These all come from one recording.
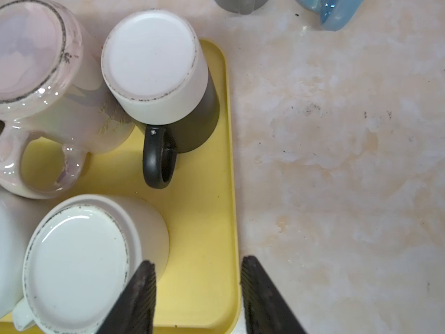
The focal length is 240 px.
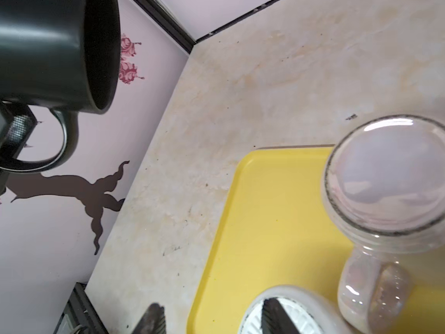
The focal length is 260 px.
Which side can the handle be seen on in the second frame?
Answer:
right
